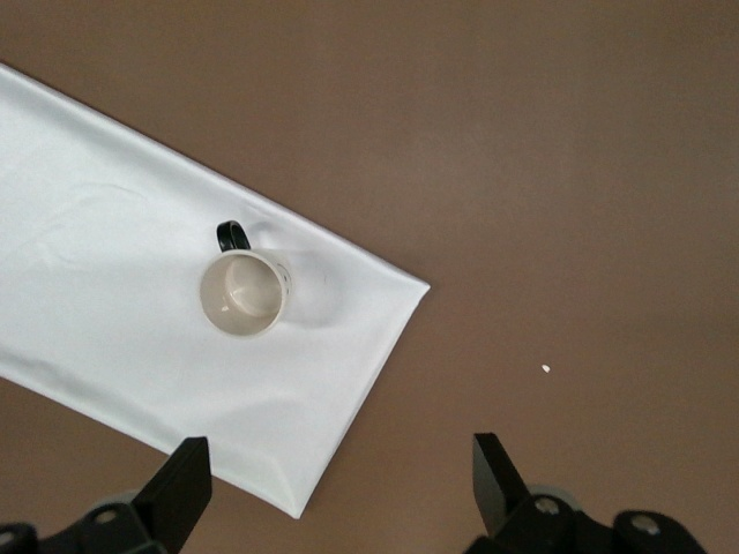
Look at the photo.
To line up with the mug, the gripper should sidestep left.
Side of the handle the gripper is on (as seen in the image): right
best vertical move in the frame to get away from the handle: down
